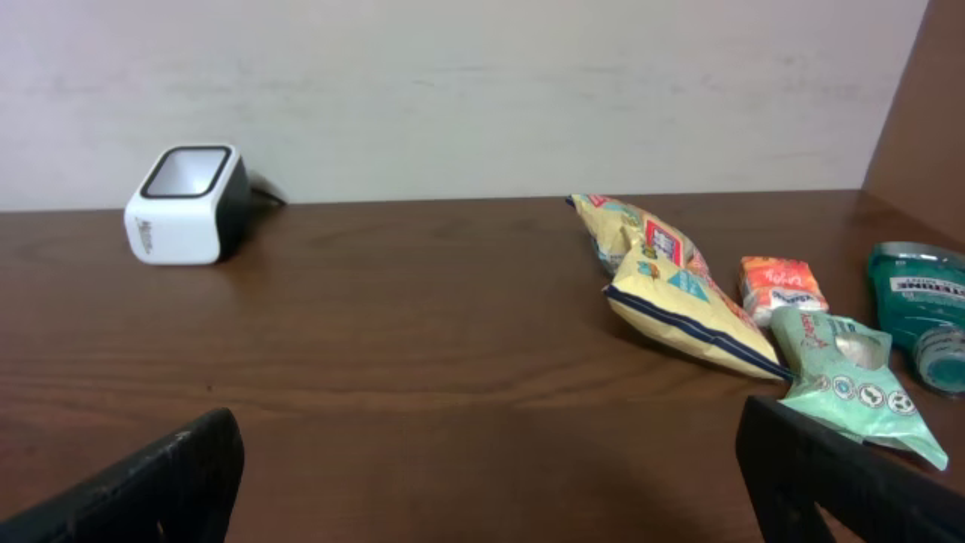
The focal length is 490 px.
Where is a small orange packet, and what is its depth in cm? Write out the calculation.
Position in the image: (781, 284)
Opposite edges: (743, 294), (813, 277)
Apparent size = √((813 − 743)² + (294 − 277)²) = 72 px
Physical size ≈ 6.1 cm
Distance = focal length × physical size ÷ apparent size = 490 × 6.1 ÷ 72 = 41.5 cm
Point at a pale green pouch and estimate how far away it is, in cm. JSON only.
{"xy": [845, 382], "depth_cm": 29.3}
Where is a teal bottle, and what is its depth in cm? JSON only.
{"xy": [922, 311], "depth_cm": 35.1}
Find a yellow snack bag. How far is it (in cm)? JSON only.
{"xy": [674, 290], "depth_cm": 32.1}
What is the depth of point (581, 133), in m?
0.584
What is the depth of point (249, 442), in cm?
29.5
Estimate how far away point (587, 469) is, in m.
0.275
